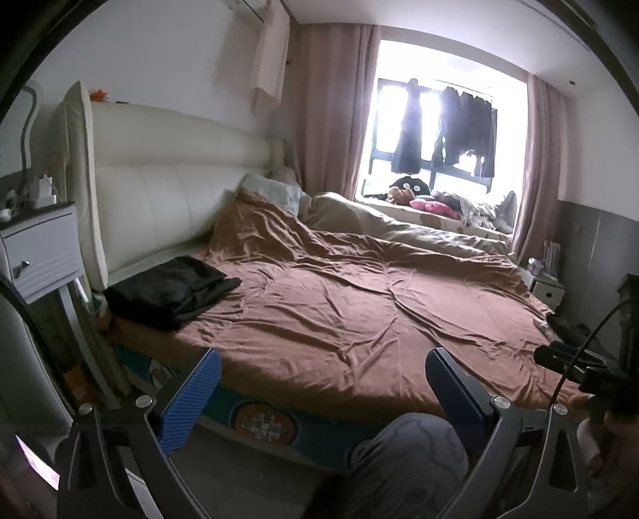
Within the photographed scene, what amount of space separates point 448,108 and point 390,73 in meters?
0.697

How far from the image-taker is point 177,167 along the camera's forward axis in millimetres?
876

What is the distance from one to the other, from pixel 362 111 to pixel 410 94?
818 mm

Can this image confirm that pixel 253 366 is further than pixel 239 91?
No

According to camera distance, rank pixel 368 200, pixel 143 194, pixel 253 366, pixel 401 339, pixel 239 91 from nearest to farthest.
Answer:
pixel 253 366
pixel 401 339
pixel 143 194
pixel 239 91
pixel 368 200

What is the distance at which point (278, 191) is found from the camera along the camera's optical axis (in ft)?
4.640

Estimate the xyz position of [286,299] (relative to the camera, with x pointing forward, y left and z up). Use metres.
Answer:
(0.712, 0.098, -0.065)

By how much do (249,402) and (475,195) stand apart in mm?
2901

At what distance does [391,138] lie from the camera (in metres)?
2.164

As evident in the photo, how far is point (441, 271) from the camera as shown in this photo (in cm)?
111.0

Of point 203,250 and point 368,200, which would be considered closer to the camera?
point 203,250

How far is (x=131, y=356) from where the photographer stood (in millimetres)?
509

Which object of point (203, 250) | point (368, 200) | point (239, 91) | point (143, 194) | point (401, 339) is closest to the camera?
point (401, 339)

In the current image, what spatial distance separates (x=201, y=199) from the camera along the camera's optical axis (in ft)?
3.366

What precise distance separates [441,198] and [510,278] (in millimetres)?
1210

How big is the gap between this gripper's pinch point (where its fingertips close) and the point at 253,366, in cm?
34.7

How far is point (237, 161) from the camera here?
1.344 meters

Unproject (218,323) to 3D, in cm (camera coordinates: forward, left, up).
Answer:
(53.9, 24.2, -10.9)

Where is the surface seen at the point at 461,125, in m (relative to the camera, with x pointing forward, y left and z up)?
(1.755, -1.368, 1.466)

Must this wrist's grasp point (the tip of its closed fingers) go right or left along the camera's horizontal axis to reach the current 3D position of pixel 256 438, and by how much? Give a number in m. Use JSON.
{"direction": "left", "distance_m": 0.152}

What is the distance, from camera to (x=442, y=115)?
1.822m

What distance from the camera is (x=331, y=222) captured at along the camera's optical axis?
4.666 feet

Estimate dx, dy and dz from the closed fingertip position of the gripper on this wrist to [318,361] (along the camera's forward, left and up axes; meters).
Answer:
(0.336, 0.004, -0.134)

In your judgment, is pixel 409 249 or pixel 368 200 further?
pixel 368 200

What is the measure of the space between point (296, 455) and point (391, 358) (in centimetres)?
33.8

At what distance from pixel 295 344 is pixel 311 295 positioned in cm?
26.6

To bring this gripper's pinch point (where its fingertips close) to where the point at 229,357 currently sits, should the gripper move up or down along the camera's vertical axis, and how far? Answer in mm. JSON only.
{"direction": "down", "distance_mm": 121}
